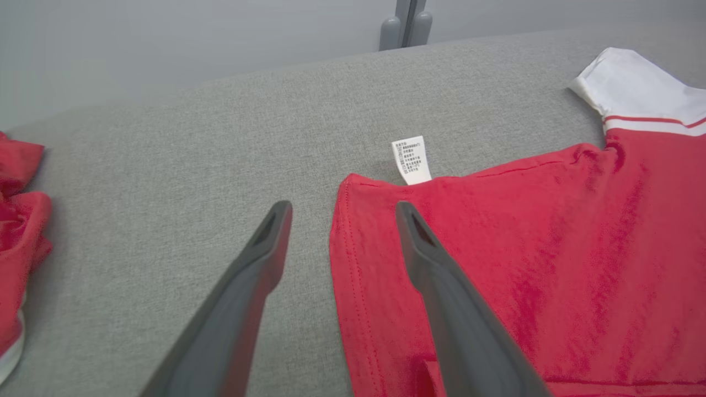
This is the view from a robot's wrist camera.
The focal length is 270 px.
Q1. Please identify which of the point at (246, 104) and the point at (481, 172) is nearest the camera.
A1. The point at (481, 172) is in front.

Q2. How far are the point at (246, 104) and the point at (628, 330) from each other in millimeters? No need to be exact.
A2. It comes to 325 mm.

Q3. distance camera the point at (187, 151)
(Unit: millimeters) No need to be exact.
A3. 226 mm from the camera.

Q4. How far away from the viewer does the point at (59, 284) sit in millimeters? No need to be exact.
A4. That's 173 mm.

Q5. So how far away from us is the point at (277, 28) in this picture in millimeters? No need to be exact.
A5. The depth is 488 mm.

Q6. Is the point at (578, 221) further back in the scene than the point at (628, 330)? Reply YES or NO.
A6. YES

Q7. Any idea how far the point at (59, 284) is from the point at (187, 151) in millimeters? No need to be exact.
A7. 126 mm

